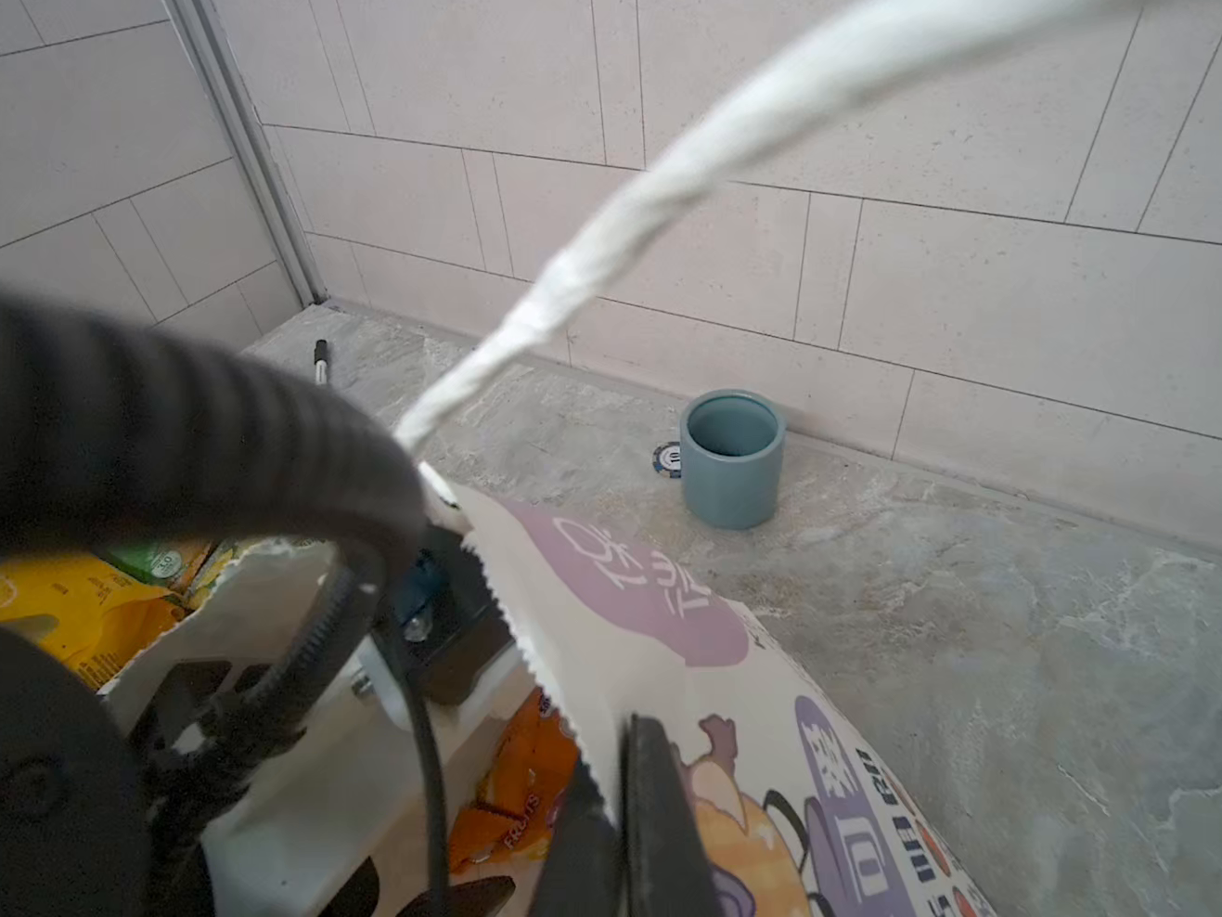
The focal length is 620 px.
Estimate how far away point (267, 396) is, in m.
0.043
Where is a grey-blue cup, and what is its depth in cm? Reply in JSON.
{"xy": [732, 427], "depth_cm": 48.8}
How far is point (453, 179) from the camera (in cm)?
62.4
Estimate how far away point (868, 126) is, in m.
0.418
